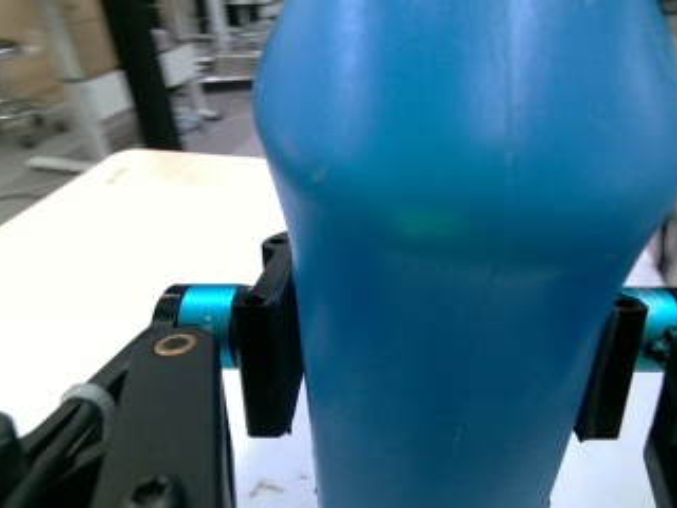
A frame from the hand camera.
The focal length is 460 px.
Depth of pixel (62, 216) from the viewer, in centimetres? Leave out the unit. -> 45.0
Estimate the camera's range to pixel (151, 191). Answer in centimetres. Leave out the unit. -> 48.5
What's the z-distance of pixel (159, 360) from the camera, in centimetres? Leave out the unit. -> 6.8
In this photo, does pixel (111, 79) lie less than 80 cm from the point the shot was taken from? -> nope
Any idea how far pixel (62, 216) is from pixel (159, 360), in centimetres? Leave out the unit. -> 44.9
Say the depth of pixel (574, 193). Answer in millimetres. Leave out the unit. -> 46
